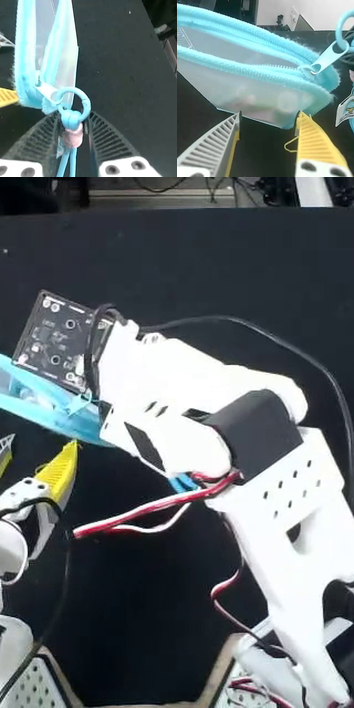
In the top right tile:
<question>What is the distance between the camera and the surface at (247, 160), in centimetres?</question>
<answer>25.0</answer>
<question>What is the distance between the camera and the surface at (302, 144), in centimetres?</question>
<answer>9.7</answer>
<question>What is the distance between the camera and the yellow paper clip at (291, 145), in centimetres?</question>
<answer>27.1</answer>
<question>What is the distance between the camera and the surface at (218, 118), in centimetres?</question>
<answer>28.8</answer>
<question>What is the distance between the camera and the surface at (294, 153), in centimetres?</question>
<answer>26.4</answer>
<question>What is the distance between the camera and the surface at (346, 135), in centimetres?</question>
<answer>29.7</answer>
